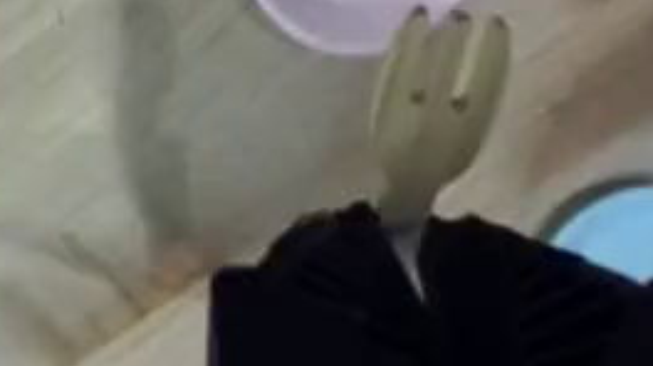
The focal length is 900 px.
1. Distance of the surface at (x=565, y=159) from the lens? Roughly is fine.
Approx. 35 centimetres
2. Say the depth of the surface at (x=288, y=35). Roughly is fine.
Approx. 31 centimetres
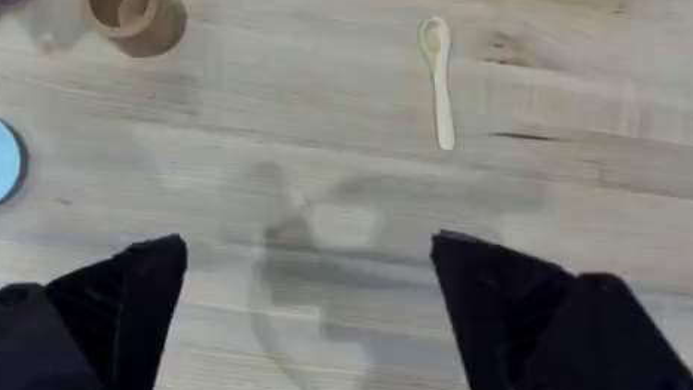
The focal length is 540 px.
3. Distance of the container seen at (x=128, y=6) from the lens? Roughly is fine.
Approx. 43 centimetres
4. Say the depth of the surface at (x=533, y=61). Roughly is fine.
Approx. 48 centimetres
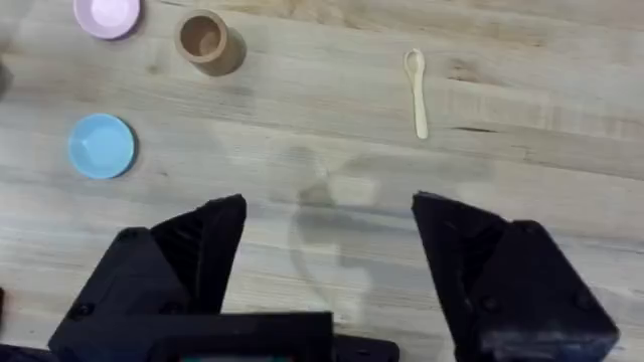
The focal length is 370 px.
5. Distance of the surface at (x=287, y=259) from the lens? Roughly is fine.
Approx. 46 centimetres
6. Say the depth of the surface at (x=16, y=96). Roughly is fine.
Approx. 45 centimetres
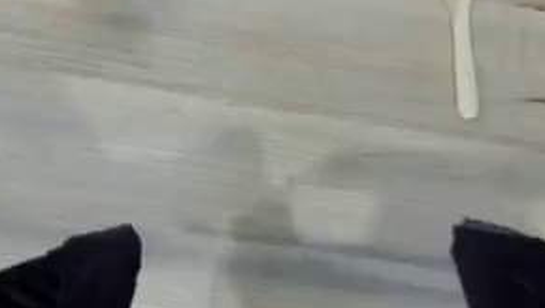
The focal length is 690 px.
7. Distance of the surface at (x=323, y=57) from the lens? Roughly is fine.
Approx. 46 centimetres
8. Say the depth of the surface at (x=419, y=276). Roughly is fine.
Approx. 46 centimetres
